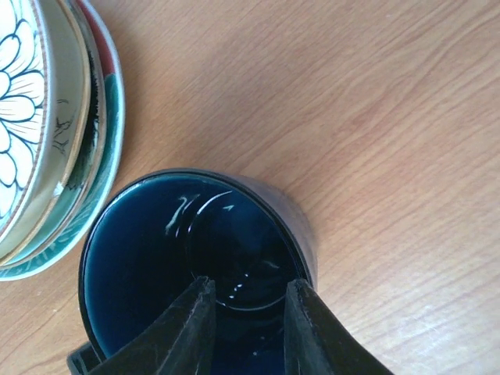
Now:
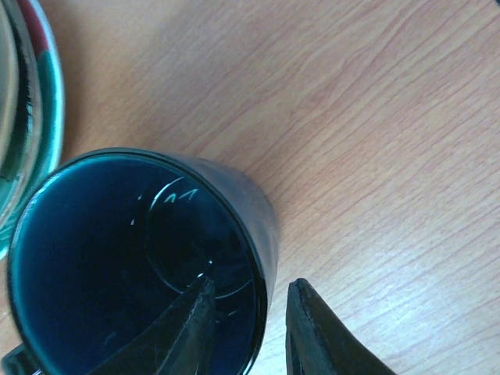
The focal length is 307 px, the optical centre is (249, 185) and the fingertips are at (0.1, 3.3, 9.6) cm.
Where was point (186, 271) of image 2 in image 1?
[225, 284]
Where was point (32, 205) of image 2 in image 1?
[102, 219]
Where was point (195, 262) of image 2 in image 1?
[232, 275]
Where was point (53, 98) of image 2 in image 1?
[116, 115]
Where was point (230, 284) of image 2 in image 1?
[266, 296]
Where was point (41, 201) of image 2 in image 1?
[110, 215]
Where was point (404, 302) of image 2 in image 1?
[442, 324]
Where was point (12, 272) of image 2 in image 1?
[84, 276]
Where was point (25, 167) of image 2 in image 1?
[88, 177]
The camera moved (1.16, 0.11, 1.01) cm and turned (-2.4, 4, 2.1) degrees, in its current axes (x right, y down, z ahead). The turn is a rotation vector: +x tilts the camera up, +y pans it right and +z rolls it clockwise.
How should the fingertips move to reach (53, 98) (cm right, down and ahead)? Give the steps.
Same point in image 1: (116, 115)
Lens distortion: small
Without the rotation = (116, 115) rotated by (2.4, -4, -2.1) degrees = (85, 104)
Shift in x = 85 - 53 = 32 px
Pixels from centre = 85 - 249 = -164 px
Depth = (focal length · move right - pixels from centre · move ahead) / shift = (307 · 1.16 - (-164) · 1.01) / 32 = (356.12 - (-165.64)) / 32 = 521.76 / 32 = 16.3 cm
Right of the camera ≈ -10.6 cm
Down from the camera ≈ -4.7 cm
Offset = (right, down, depth) - fingertips = (-10.6, -4.7, 16.3) - (0.1, 3.3, 9.6) = (-10.7, -8.0, 6.7) cm
If I closed now, would that point be between the fingertips? no
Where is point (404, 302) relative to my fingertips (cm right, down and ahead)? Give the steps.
Same point in image 1: (442, 324)
Lens distortion: small
Without the rotation = (442, 324) rotated by (2.4, -4, -2.1) degrees = (415, 297)
Shift in x = 415 - 404 = 11 px
Pixels from centre = 415 - 249 = 166 px
Depth = (focal length · move right - pixels from centre · move ahead) / shift = (307 · 1.16 - 166 · 1.01) / 11 = (356.12 - 167.66) / 11 = 188.46 / 11 = 17.1 cm
Right of the camera = (x - centre x) · depth / focal length = (404 - 249) · 17.1 / 307 = 8.6 cm
Down from the camera = (y - centre y) · depth / focal length = (302 - 185) · 17.1 / 307 = 6.5 cm
Offset = (right, down, depth) - fingertips = (8.6, 6.5, 17.1) - (0.1, 3.3, 9.6) = (8.5, 3.2, 7.5) cm
If I closed now, would that point be between the fingertips? no
